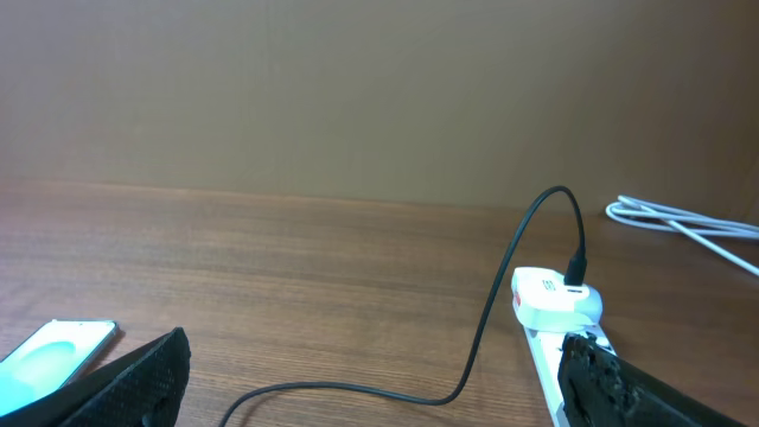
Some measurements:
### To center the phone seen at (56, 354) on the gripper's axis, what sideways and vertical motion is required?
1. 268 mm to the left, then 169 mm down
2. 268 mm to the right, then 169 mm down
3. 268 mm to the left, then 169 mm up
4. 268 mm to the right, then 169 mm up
1

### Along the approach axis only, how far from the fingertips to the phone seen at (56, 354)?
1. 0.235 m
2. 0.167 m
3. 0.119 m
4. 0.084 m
2

